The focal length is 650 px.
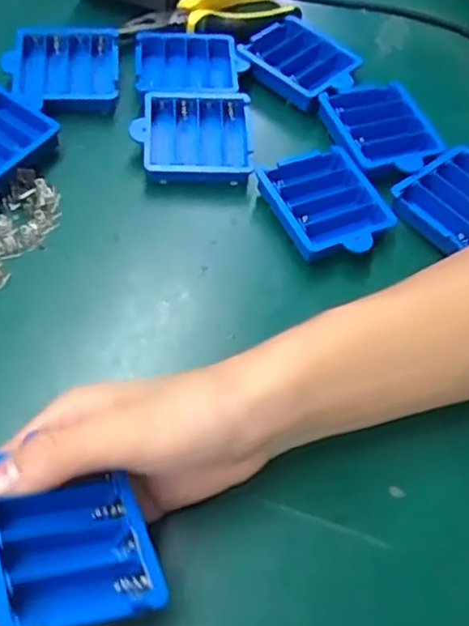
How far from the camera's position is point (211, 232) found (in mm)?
408

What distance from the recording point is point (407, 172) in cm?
42.3

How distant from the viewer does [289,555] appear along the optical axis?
1.042 feet

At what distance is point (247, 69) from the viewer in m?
0.451

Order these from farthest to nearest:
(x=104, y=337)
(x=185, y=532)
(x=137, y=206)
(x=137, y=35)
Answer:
(x=137, y=35) → (x=137, y=206) → (x=104, y=337) → (x=185, y=532)

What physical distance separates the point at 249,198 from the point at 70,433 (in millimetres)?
219

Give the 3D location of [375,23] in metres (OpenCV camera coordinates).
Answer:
(0.107, -0.223, 0.503)

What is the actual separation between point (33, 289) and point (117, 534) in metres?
0.170

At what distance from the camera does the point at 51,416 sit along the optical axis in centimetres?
26.9

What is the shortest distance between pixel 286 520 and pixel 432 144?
0.264m

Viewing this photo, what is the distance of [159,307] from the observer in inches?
14.91

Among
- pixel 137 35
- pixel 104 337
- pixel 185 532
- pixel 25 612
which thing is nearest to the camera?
pixel 25 612

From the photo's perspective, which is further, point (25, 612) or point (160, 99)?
point (160, 99)

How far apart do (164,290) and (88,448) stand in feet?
0.507

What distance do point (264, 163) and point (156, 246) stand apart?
0.086 metres

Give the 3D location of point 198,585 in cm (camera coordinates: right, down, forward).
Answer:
(-1.7, 12.9, 30.6)

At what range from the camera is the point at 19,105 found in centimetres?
41.9

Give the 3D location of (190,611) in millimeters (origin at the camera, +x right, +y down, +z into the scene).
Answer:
(-21, 139, 299)

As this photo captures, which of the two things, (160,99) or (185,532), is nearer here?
(185,532)

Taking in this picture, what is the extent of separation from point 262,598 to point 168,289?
0.581 ft

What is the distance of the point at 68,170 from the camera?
1.376ft

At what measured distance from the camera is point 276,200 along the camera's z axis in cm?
39.9

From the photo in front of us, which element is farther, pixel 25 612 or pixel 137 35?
pixel 137 35
